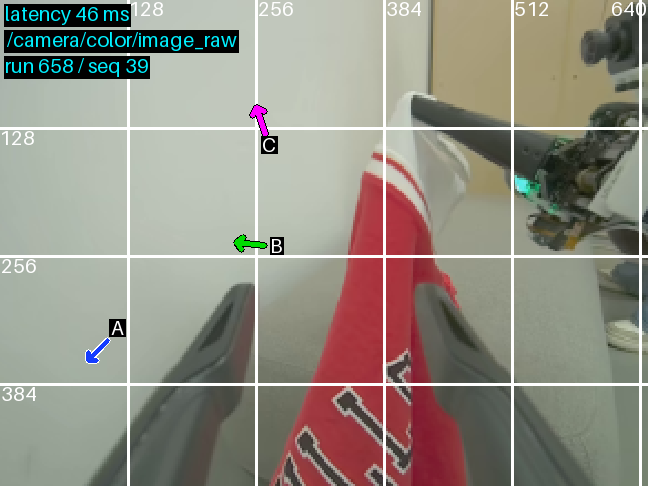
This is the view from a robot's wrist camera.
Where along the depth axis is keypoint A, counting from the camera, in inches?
28.8 inches
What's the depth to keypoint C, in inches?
39.3 inches
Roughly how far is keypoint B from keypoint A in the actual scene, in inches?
15.9 inches
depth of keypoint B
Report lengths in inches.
39.6 inches
